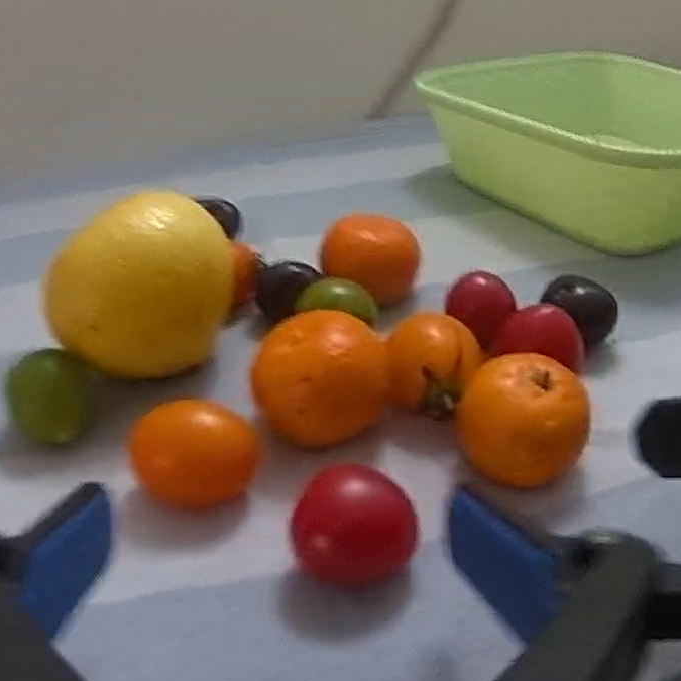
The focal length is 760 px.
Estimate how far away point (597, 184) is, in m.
0.29
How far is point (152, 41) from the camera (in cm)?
45.7
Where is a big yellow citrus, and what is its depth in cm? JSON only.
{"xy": [138, 282], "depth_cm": 22.1}
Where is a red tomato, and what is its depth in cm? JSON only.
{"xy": [353, 525], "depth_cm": 16.7}
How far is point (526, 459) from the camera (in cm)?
18.9
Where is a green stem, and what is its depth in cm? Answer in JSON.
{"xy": [440, 403], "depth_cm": 21.4}
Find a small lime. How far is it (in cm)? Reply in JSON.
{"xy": [50, 396], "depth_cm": 21.7}
